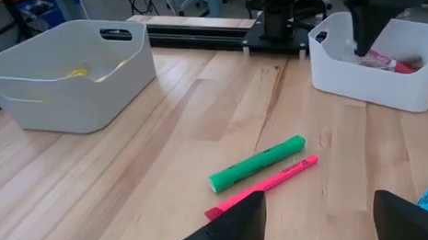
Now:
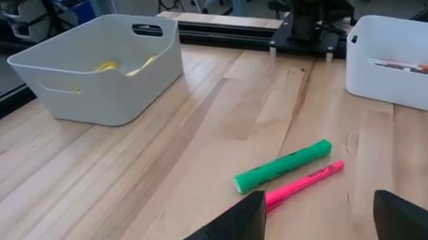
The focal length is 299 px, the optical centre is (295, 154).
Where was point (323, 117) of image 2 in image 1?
[297, 113]
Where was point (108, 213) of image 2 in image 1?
[81, 221]
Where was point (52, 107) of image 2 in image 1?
[19, 117]
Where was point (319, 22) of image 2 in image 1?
[291, 20]
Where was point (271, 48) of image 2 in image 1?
[245, 47]
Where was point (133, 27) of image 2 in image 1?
[101, 32]
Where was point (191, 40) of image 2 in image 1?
[164, 43]
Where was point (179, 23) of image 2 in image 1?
[149, 26]
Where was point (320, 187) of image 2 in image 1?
[295, 181]
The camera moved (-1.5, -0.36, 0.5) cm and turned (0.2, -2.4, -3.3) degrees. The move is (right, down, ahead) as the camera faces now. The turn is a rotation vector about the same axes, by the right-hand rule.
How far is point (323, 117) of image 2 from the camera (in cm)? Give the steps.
Same point in image 1: (297, 113)
Lens distortion: small
Corrected for the turn = (297, 113) rotated by (-0.2, 2.4, 3.3) degrees = (312, 115)
Disparity in x = 312 − 323 = -11 px
Pixels from centre = 312 − 295 = 17 px
Depth = (focal length × move right − pixels from centre × move ahead) / disparity = (299 × (-1.5) − 17 × 0.5) / (-11) = (-448.5 − 8.5) / (-11) = -457 / (-11) = 41.5 cm
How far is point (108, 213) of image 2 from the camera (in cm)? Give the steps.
Same point in image 1: (81, 221)
Lens distortion: small
Corrected for the turn = (81, 221) rotated by (-0.2, 2.4, 3.3) degrees = (96, 208)
Disparity in x = 96 − 108 = -12 px
Pixels from centre = 96 − 295 = -199 px
Depth = (focal length × move right − pixels from centre × move ahead) / disparity = (299 × (-1.5) − (-199) × 0.5) / (-12) = (-448.5 − (-99.5)) / (-12) = -349 / (-12) = 29.1 cm
